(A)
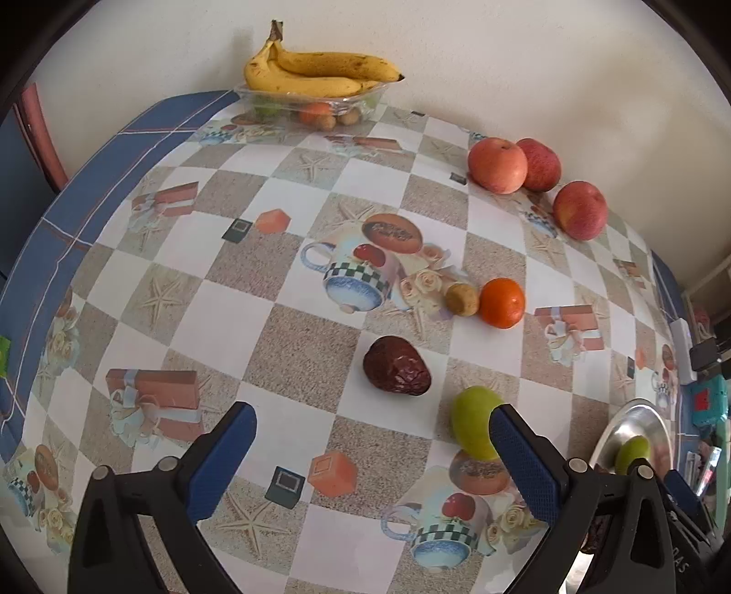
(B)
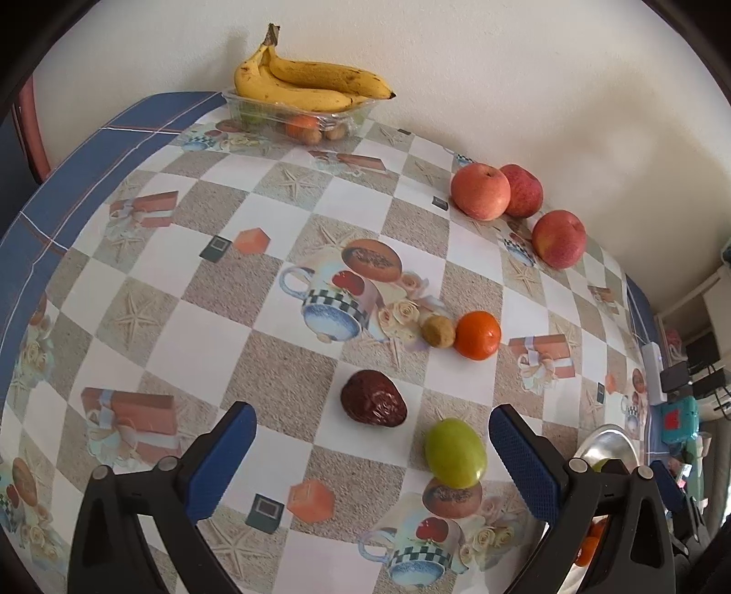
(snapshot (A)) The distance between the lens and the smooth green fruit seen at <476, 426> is 14.8 cm.
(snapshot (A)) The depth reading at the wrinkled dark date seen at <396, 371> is 15.6 cm.
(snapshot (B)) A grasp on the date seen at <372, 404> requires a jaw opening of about 4.1 cm.
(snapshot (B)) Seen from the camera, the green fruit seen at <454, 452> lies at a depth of 15.3 cm.
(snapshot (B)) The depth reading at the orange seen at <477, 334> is 19.7 cm.
